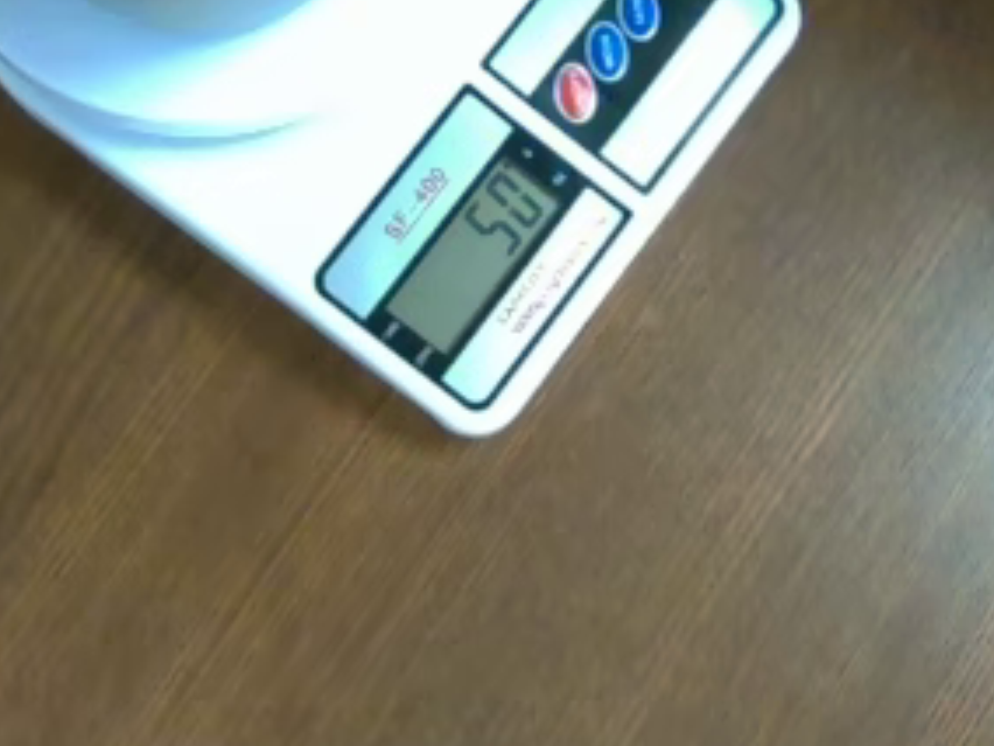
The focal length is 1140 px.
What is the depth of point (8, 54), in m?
0.283
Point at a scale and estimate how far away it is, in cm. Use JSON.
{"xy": [428, 152], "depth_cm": 29.6}
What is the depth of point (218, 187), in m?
0.292
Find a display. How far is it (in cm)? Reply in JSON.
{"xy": [505, 218], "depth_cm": 29.7}
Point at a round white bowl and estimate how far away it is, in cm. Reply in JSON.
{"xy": [187, 12], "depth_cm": 25.7}
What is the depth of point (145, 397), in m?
0.309
